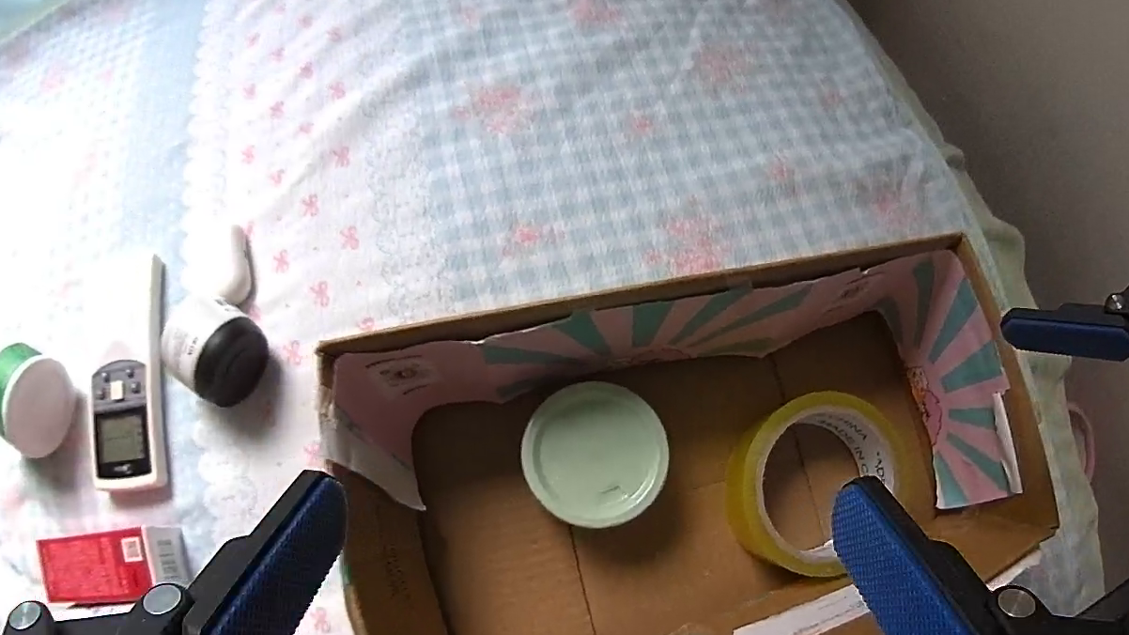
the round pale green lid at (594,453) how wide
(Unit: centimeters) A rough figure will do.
7
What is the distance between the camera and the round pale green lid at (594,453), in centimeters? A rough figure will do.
27
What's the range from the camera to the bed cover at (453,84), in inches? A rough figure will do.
15
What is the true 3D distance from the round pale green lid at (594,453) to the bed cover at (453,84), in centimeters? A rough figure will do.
27
